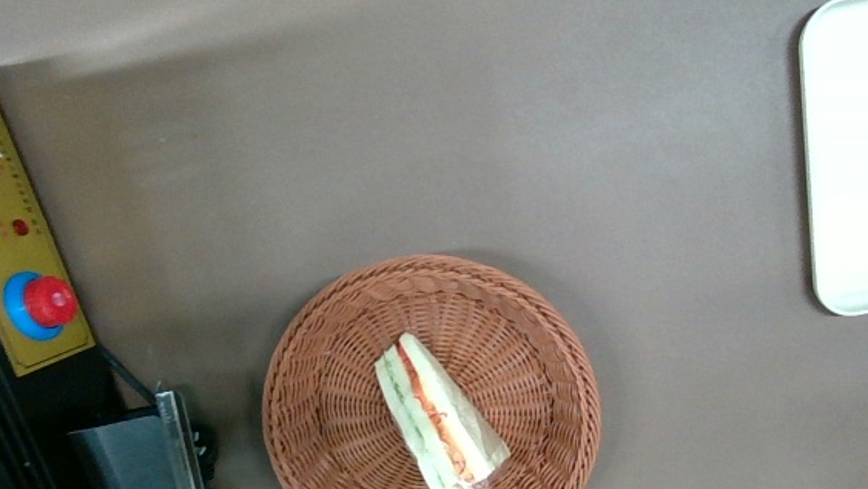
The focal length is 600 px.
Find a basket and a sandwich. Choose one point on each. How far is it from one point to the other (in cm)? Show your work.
Basket: pixel (346, 468), depth ≈ 57.3 cm
Sandwich: pixel (452, 441), depth ≈ 46.2 cm
Offset across the image ≈ 11.5 cm
Depth offset = 57.3 − 46.2 = 11.1 cm
Straight-line distance = √(offset across the image² + depth offset²) = √(11.5² + 11.1²) = 16.0 cm
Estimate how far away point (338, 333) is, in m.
0.540
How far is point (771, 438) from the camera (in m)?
0.567
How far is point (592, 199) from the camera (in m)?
0.523
